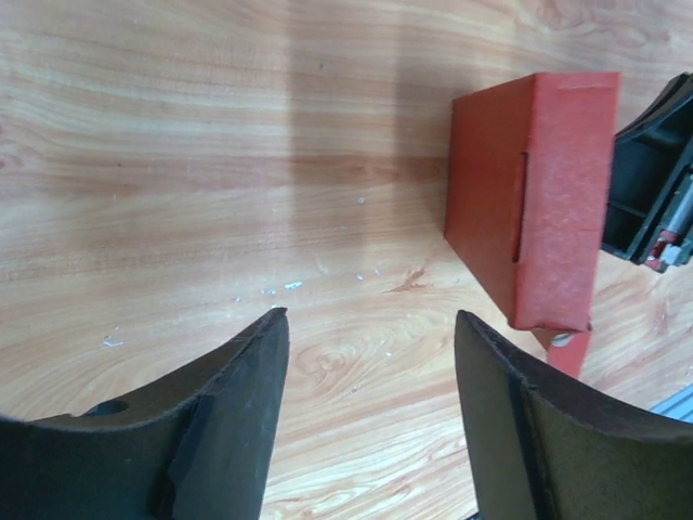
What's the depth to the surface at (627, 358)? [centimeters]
43.9cm

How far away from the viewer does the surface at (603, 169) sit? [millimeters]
135mm

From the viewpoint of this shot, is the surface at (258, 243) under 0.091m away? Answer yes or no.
no

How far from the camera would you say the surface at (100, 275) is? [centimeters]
18.1cm

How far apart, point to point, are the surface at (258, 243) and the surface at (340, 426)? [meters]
0.118m

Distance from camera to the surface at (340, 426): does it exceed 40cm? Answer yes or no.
no

